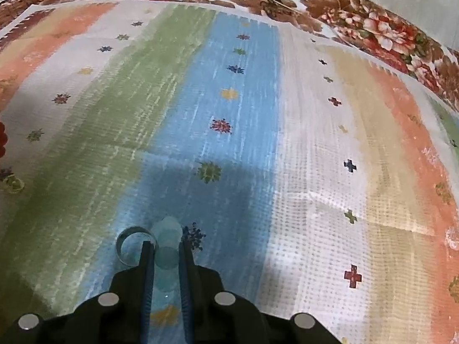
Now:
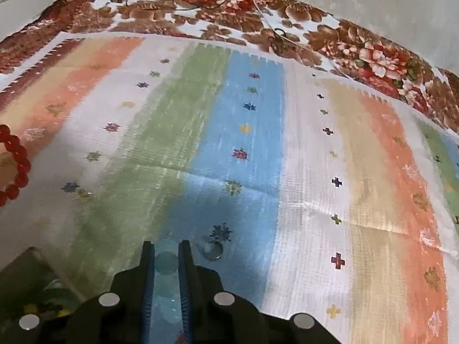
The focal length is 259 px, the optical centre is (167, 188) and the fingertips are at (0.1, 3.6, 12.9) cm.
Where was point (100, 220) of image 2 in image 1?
[29, 218]
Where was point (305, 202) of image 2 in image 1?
[310, 192]
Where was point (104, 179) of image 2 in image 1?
[41, 164]
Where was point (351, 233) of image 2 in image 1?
[369, 235]
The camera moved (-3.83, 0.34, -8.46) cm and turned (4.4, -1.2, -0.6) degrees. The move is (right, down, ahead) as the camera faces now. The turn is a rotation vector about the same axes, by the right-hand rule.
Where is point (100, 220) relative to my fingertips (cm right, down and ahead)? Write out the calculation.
Match in image 1: (29, 218)
Lens distortion: too large to triangulate
Depth ≈ 28.2 cm
Right of the camera ≈ -7.6 cm
Down from the camera ≈ 3.6 cm
From the fingertips = (right, down, depth) − fingertips = (-7.6, 3.6, 28.2) − (0.1, 3.6, 12.9) = (-7.7, 0.0, 15.3) cm
Between the fingers? no
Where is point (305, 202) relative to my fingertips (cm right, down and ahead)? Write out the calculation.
Match in image 1: (310, 192)
Lens distortion: too large to triangulate
Depth ≈ 28.8 cm
Right of the camera ≈ 17.0 cm
Down from the camera ≈ 1.7 cm
From the fingertips = (right, down, depth) − fingertips = (17.0, 1.7, 28.8) − (0.1, 3.6, 12.9) = (16.9, -1.9, 15.9) cm
Between the fingers? no
